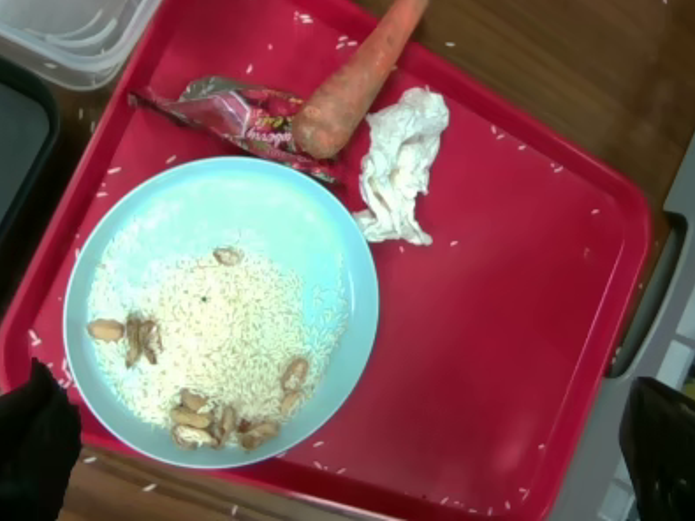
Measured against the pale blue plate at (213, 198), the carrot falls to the right in the image.
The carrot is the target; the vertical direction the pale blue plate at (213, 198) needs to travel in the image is up.
